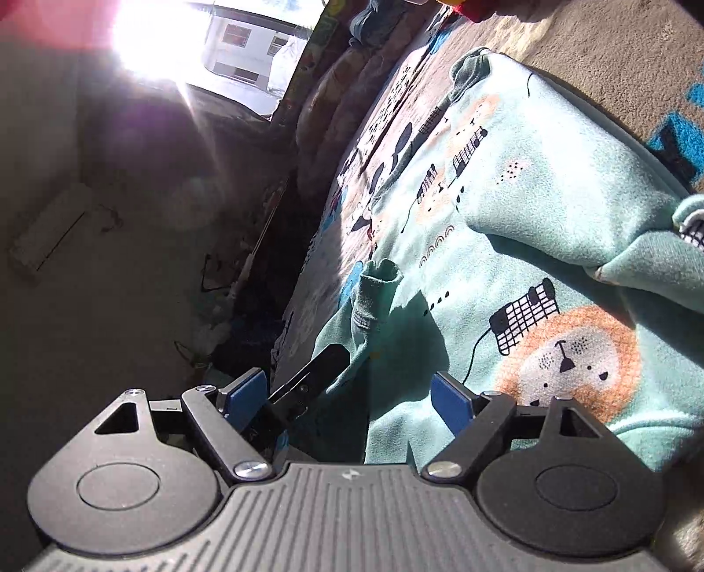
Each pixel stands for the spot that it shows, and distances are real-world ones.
As the crow flies, point [476, 111] to point [241, 172] is 2.04 meters.
Relative to the camera, point [262, 175] sits at a depth of 1.99 meters.
The camera's distance to point [97, 261] comes out to 1.71 meters.
The range from the camera to point [174, 155] is 1.87 meters.
From where the picture was taken, point [476, 111] is about 0.22 meters away.
Between point [524, 287] and point [342, 362], the distance is 0.11 meters.
As the crow flies, point [174, 155] to point [262, 175] is 0.66 meters.
Of point [524, 287] and point [342, 362], the one nearer the lens is point [524, 287].
